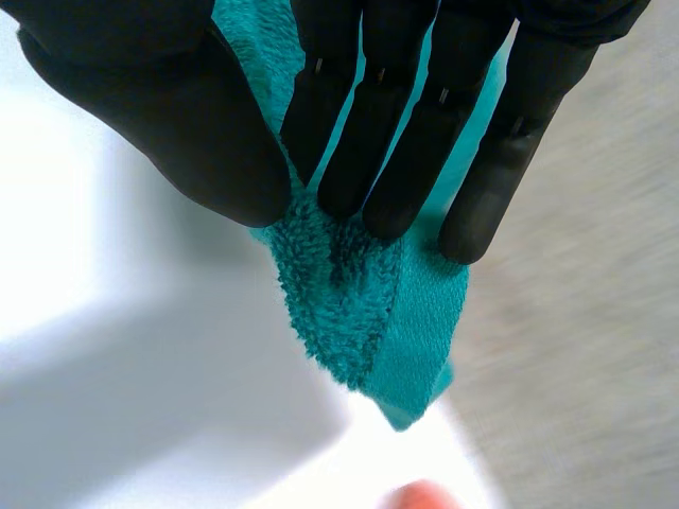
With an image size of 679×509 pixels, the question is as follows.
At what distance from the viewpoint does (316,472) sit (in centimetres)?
32.6

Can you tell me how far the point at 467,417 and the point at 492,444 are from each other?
4.9 centimetres

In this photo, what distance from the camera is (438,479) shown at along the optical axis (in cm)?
49.3

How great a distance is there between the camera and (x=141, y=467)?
0.718 feet

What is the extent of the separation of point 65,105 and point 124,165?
58mm

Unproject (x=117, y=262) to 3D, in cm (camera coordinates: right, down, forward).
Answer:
(-14.6, 0.8, 27.7)

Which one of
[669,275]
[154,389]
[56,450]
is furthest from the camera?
[669,275]

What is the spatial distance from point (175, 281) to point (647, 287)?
1.761 ft

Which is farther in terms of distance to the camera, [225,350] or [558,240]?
[558,240]

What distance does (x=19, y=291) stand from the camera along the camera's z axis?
0.216 m

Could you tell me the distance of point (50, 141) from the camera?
11.18 inches

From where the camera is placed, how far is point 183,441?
0.246m

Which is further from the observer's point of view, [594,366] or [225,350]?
[594,366]

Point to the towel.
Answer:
[361,308]

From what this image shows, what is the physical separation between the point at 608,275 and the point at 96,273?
557 mm

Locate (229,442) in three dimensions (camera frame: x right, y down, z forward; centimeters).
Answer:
(-7.0, 12.6, 27.3)

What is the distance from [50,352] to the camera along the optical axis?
0.696 ft

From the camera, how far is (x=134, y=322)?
26.3 centimetres
